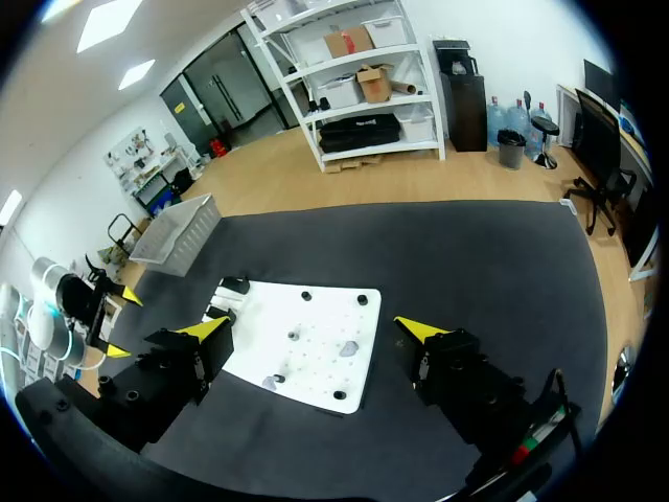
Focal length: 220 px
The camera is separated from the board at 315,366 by 237 millimeters.
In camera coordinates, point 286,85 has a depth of 1459 millimeters.
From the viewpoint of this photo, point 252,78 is 2883 millimeters away.
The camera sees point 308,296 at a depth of 298 millimeters.
